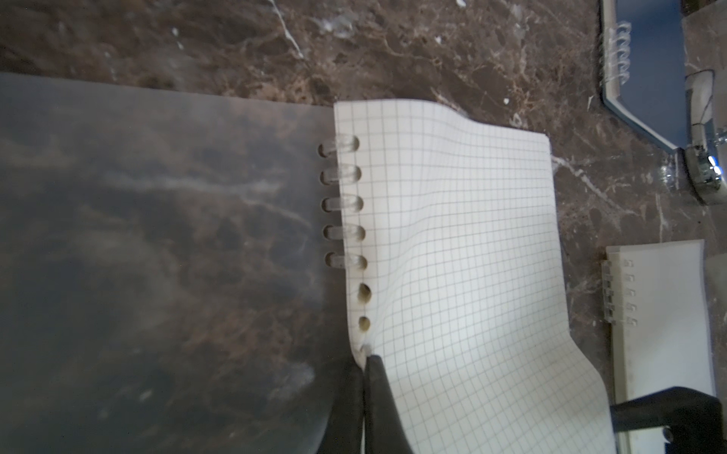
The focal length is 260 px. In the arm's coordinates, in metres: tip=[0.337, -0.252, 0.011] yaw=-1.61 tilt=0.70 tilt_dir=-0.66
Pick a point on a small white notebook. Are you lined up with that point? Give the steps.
Small white notebook: at (498, 386)
Spot straight below the gripper: (355, 363)
Offset right in the image ≈ 0.072 m
Offset up in the image ≈ -0.019 m
Image right, in the arm's axes = (cos(yaw), sin(yaw)) = (cos(-1.61), sin(-1.61)) = (-0.039, -0.999)
Image up, in the arm's axes = (-sin(yaw), cos(yaw)) = (0.999, -0.039)
Move = offset right * image right + offset up * image up = 0.072 * (-0.039, -0.999) + (-0.019) * (0.999, -0.039) = (-0.022, -0.071) m
Goal = tip + move = (0.337, -0.252) + (-0.022, -0.071) = (0.315, -0.323) m
Length of the move = sqrt((-0.022)^2 + (-0.071)^2) = 0.074 m
Lined up (within 0.02 m)? 0.074 >= 0.02, so no
